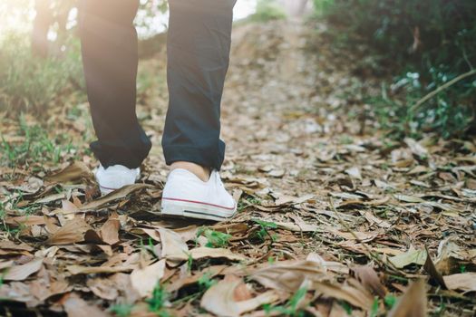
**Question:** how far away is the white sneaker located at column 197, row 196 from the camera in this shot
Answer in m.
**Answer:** 1.22

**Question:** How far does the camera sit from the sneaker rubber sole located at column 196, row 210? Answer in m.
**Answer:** 1.23

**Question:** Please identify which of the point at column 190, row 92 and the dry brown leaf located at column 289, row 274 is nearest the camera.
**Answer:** dry brown leaf located at column 289, row 274

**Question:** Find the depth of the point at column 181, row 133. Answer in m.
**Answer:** 1.23

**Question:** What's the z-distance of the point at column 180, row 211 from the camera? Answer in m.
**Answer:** 1.23

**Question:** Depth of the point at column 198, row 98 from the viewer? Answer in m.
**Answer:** 1.23

